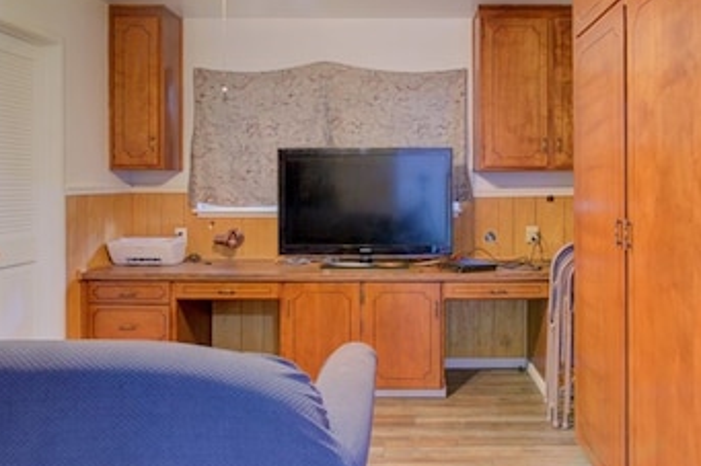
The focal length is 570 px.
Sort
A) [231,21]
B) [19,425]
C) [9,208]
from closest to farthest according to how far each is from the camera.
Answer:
[19,425], [9,208], [231,21]

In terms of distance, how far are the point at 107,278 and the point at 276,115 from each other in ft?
4.71

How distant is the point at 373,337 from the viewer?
342cm

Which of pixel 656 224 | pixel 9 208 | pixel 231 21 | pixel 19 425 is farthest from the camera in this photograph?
pixel 231 21

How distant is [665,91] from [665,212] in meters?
0.36

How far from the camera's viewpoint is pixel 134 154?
3815mm

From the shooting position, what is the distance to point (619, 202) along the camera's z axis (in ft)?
6.45

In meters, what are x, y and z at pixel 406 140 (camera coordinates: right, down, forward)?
(0.39, -0.64, 3.84)

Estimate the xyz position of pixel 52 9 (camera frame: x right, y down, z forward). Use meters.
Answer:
(-1.57, -1.21, 3.15)

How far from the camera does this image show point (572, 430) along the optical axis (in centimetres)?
299

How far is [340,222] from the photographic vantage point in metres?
3.65

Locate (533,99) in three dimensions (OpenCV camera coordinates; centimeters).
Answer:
(118, -86, 352)

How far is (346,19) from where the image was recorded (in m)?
3.84

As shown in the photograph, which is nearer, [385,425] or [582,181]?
[582,181]

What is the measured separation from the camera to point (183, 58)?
4.00 meters

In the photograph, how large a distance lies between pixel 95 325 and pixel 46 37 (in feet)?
5.34

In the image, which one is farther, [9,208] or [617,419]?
[9,208]

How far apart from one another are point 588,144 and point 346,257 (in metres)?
1.83

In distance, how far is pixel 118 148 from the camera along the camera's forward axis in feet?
12.5

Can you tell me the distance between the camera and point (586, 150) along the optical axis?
230 centimetres

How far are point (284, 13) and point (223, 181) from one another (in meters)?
1.21

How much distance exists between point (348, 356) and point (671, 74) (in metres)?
1.23
